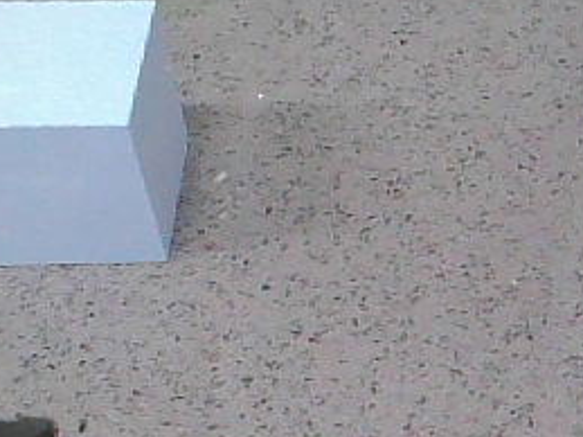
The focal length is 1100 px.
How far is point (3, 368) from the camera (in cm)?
33.5
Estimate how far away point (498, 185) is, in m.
0.387
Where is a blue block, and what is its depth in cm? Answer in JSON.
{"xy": [50, 127], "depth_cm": 31.8}
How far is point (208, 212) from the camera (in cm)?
37.8
